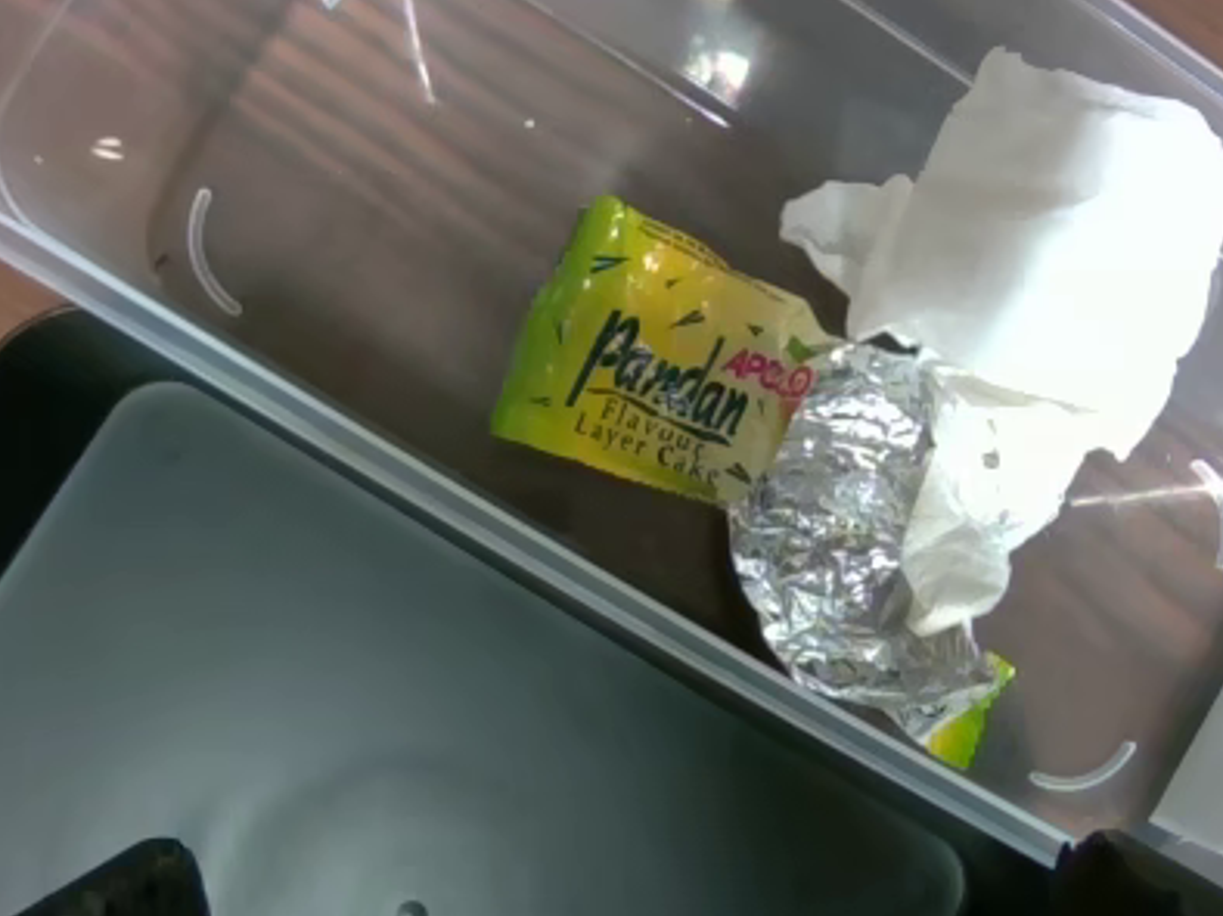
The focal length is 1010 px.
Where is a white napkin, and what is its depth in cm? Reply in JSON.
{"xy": [1032, 262], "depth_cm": 19.9}
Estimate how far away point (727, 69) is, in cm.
25.8
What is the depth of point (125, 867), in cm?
8.4
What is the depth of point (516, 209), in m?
0.25
